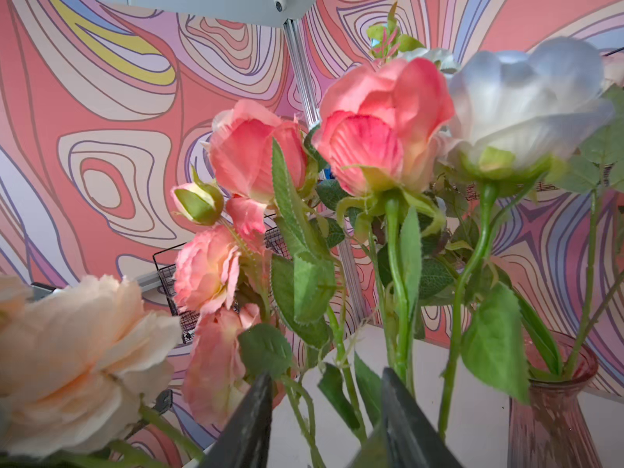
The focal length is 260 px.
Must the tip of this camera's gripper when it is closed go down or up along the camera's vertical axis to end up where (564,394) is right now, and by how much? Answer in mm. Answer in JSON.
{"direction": "down", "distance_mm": 97}

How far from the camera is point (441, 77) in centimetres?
11.3

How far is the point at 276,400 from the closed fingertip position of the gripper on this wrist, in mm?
646

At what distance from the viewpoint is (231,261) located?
0.572 ft

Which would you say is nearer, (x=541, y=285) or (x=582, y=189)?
(x=582, y=189)

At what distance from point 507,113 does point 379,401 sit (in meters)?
0.14

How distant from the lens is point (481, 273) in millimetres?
134

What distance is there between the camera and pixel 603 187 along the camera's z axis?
235 millimetres

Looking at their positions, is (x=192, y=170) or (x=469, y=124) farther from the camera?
(x=192, y=170)

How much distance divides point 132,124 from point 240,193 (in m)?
0.59

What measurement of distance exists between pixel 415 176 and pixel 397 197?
0.039 ft

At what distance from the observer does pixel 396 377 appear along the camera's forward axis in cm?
8.3

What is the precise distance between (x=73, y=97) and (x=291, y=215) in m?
0.68

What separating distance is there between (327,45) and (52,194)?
749mm

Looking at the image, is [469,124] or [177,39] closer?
[469,124]

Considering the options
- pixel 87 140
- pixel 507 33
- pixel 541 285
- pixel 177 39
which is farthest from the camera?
pixel 177 39

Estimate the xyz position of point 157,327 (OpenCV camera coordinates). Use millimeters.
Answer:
(-72, 41, 126)

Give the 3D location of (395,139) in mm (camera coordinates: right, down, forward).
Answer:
(35, -38, 110)

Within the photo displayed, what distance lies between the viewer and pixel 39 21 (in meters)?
0.53

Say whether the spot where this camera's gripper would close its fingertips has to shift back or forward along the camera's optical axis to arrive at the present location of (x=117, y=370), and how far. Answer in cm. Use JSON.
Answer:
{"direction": "forward", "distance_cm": 1.8}

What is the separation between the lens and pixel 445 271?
18.1 centimetres

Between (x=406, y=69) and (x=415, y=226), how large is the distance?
5.9cm

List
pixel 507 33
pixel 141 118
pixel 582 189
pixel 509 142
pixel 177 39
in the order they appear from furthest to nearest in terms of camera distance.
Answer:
pixel 177 39, pixel 141 118, pixel 507 33, pixel 582 189, pixel 509 142

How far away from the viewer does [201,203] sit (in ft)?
0.58

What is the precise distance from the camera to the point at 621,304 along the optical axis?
16.39 inches

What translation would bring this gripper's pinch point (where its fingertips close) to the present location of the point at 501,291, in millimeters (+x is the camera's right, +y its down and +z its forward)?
(82, -27, 19)

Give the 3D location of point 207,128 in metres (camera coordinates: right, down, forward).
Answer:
(-0.271, -0.256, 0.690)
